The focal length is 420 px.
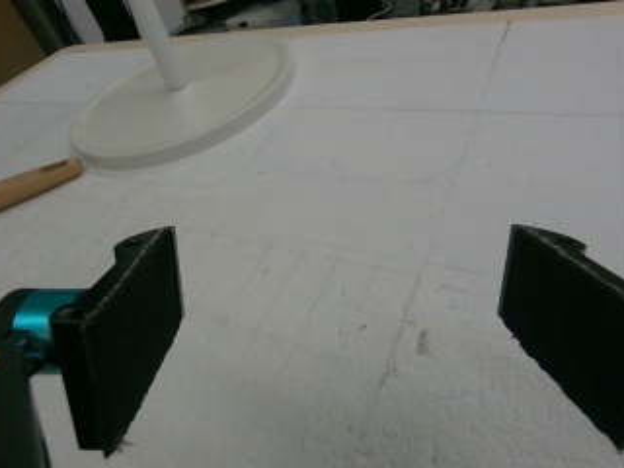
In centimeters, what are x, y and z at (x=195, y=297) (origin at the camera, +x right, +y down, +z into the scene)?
(-5.6, 3.0, 20.0)

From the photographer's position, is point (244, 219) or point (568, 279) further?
point (244, 219)

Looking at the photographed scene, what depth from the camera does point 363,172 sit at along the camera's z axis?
0.237 m

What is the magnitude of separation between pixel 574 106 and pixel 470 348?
6.63 inches

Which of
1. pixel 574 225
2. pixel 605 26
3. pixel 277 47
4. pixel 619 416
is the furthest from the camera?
pixel 277 47

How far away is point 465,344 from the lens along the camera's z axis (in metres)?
0.153

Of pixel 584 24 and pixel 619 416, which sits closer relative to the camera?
pixel 619 416

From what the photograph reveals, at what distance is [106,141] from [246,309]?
22.0 cm

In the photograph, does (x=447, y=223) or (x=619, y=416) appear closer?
(x=619, y=416)

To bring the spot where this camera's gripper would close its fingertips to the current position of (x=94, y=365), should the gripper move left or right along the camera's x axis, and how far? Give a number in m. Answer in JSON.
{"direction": "left", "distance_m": 0.038}

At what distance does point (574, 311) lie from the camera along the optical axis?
81mm

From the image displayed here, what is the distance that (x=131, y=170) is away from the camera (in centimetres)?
30.4

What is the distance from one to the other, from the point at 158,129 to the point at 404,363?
10.07 inches

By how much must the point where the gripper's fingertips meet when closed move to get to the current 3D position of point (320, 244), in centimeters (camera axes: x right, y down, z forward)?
(0.0, -0.3, 9.3)

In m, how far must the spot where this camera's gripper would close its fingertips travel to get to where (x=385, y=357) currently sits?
0.061

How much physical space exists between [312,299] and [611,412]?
120 mm

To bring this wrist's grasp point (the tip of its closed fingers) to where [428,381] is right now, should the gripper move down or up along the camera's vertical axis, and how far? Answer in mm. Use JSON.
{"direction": "down", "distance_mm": 42}

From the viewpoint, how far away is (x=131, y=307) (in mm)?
75

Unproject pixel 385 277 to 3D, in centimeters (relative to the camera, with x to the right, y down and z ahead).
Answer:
(3.1, 1.9, 18.2)

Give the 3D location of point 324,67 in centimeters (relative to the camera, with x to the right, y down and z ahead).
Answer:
(1.0, -13.9, 35.2)

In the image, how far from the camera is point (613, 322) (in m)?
0.073

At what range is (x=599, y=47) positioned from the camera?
0.280 meters

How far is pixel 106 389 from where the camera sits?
0.066 meters

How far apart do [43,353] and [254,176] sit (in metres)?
0.202

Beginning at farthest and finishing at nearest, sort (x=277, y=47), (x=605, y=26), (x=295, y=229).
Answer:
(x=277, y=47), (x=605, y=26), (x=295, y=229)

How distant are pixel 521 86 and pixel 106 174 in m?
0.290

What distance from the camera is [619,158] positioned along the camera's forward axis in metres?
0.201
